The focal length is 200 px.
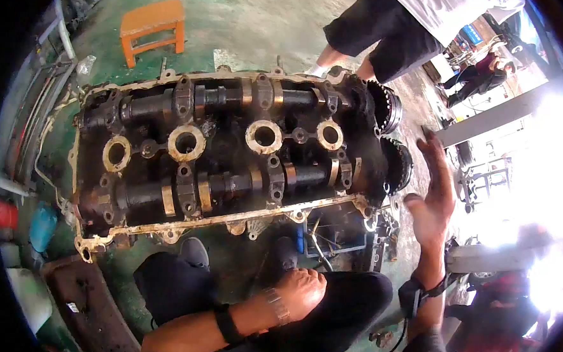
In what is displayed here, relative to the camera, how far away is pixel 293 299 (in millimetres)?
245

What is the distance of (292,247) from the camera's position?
0.732m

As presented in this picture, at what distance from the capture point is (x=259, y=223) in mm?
688

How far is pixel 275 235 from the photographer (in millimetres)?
707

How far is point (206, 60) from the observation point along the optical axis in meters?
0.783

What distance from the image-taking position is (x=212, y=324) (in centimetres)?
20.8

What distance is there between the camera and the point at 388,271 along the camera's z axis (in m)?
0.924

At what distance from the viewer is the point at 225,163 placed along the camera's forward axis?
21.8 cm

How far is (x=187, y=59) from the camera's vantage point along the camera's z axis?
739 millimetres
